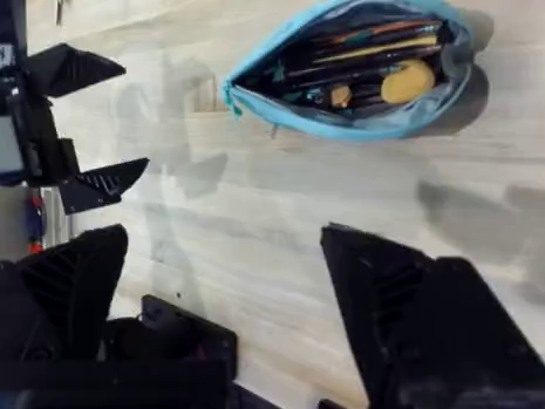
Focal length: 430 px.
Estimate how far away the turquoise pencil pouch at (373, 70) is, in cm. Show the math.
Real size ≈ 19.4 cm
Edge pixels: (233, 70), (471, 70)
Apparent size = 471 − 233 = 238 px
Depth = focal length × real size / apparent size = 430 × 19.4 / 238 = 35.1 cm
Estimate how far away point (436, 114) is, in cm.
30.8
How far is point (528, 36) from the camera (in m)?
0.322
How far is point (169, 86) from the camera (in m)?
0.615
